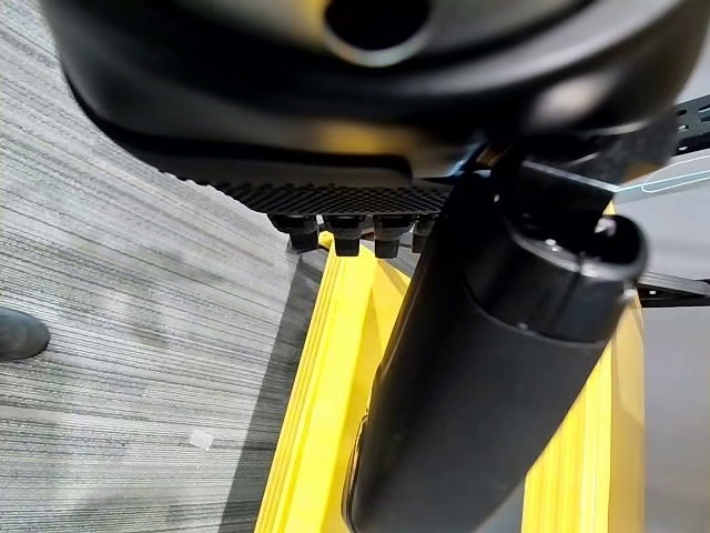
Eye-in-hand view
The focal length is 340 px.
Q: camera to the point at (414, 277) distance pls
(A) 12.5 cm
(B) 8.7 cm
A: B
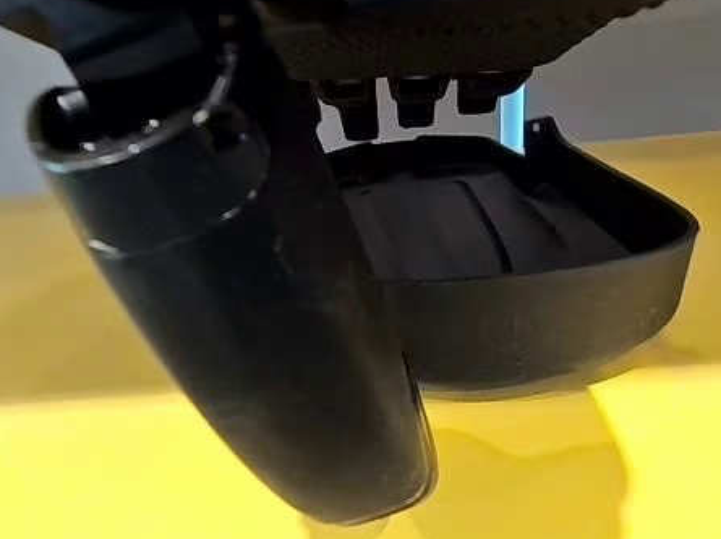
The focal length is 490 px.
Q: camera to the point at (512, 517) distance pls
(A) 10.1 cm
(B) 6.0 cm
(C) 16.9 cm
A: A
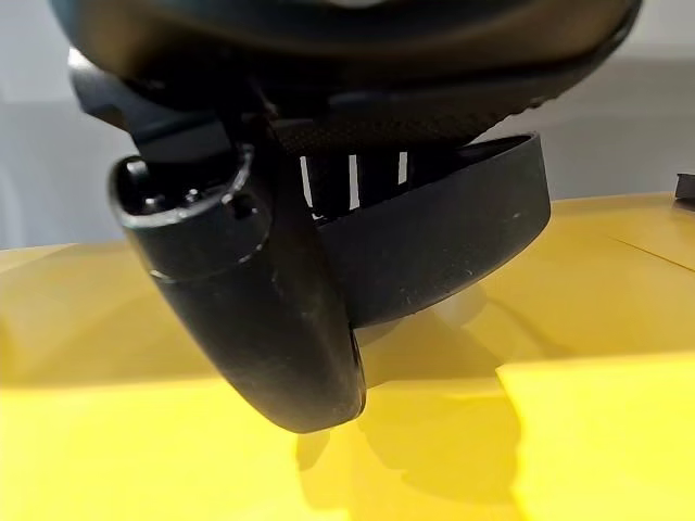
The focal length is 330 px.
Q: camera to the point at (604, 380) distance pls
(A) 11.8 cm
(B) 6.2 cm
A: A
